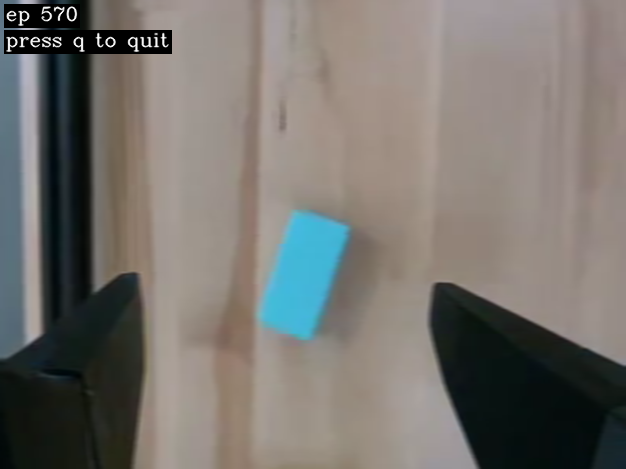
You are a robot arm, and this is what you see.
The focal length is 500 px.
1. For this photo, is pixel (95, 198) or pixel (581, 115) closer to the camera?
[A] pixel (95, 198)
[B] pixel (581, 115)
B
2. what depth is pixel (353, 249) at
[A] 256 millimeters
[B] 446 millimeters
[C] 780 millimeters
A
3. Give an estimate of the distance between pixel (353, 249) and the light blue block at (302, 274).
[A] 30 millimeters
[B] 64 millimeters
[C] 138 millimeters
A
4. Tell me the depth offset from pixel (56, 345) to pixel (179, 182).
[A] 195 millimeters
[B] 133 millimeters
A
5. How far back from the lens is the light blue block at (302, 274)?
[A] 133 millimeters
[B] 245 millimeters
B
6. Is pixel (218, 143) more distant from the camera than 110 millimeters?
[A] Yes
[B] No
A
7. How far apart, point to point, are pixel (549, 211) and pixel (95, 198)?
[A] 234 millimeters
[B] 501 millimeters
A
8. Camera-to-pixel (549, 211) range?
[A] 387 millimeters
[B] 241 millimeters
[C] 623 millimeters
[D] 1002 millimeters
B
